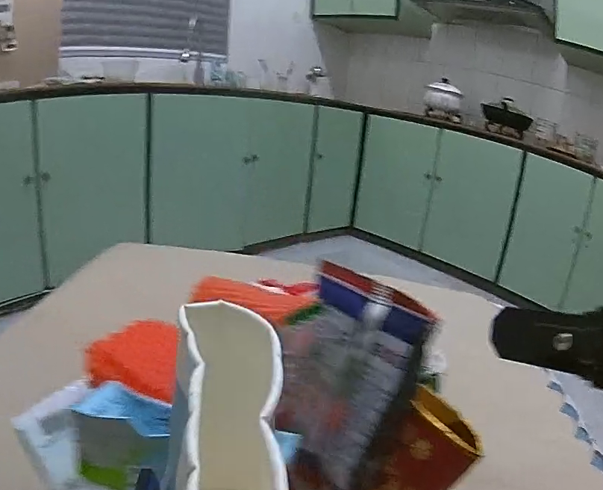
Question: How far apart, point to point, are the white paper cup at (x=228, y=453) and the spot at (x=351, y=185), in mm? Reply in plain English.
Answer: A straight line from the white paper cup at (x=228, y=453) to the spot at (x=351, y=185) would be 2574 mm long.

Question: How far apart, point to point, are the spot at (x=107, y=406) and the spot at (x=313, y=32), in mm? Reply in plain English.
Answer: A straight line from the spot at (x=107, y=406) to the spot at (x=313, y=32) would be 3001 mm long.

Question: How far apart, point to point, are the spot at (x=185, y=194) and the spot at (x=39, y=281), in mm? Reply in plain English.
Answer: A straight line from the spot at (x=185, y=194) to the spot at (x=39, y=281) would be 661 mm long.

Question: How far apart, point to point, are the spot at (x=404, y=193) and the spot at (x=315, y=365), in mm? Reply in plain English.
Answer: A straight line from the spot at (x=404, y=193) to the spot at (x=315, y=365) would be 2301 mm long.

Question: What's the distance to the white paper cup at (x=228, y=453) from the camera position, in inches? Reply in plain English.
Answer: The camera sees the white paper cup at (x=228, y=453) at a depth of 3.3 in.

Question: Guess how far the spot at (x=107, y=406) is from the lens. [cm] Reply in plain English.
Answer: The camera sees the spot at (x=107, y=406) at a depth of 20.8 cm.

